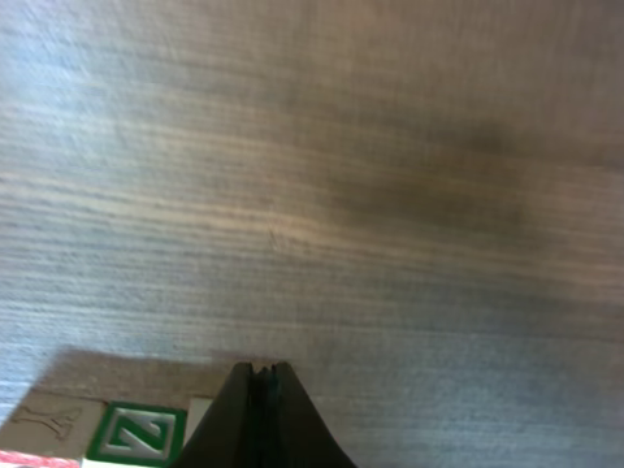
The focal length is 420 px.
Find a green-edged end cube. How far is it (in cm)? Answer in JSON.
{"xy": [138, 440], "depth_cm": 14.1}
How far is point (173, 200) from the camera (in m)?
0.143
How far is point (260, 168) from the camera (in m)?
0.143
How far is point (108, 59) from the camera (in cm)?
13.1
